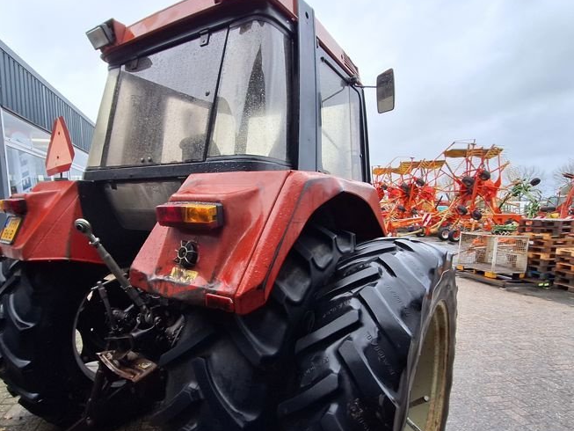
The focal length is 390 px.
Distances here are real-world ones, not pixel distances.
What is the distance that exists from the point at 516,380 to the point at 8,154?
312 inches

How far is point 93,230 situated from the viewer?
6.68ft

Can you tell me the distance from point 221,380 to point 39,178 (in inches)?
340

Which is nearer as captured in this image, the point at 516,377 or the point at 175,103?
the point at 175,103

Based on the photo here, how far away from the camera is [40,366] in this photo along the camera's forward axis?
190cm

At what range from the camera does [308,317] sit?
124cm

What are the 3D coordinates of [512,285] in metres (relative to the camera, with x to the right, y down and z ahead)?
(4.44, 1.43, 8.21)

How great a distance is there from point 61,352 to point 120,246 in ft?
2.18

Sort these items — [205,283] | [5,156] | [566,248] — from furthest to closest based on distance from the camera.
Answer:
[566,248] → [5,156] → [205,283]

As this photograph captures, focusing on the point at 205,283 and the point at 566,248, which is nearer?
the point at 205,283

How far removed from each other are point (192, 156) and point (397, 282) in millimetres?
1007

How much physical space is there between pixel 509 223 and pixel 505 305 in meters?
10.0

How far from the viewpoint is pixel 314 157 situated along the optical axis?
71.4 inches

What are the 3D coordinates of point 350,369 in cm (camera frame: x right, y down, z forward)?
(17, 42, 105)

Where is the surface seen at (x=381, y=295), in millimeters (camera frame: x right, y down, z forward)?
(280, 244, 1203)

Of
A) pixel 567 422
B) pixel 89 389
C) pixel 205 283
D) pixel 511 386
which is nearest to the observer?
pixel 205 283

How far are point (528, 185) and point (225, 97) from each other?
2095 cm

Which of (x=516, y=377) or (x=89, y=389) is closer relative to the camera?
(x=89, y=389)

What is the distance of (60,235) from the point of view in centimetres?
184

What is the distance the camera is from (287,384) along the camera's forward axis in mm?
1162

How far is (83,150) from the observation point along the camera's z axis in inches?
515

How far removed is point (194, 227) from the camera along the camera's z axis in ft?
3.90

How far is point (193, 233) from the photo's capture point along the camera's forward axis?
1211 millimetres
